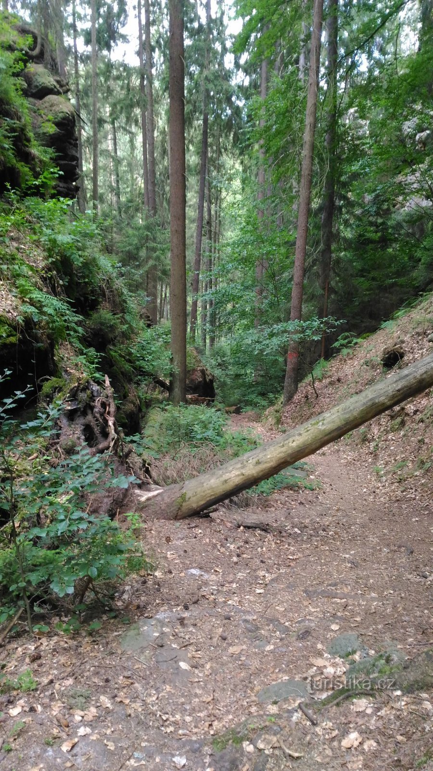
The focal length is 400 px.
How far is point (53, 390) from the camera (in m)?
4.891
